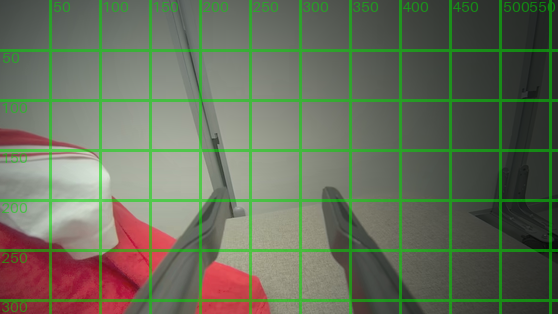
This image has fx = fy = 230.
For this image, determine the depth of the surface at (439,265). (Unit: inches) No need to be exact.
approximately 11in
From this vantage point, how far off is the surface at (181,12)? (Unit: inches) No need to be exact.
approximately 25in
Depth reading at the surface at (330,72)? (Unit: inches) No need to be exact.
approximately 27in
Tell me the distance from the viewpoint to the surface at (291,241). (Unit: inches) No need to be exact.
approximately 14in
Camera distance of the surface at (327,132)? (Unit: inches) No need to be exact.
approximately 29in
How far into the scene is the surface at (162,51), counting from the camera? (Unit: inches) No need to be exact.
approximately 25in
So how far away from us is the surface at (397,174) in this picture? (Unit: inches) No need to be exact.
approximately 31in
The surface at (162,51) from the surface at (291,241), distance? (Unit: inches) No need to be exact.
approximately 24in
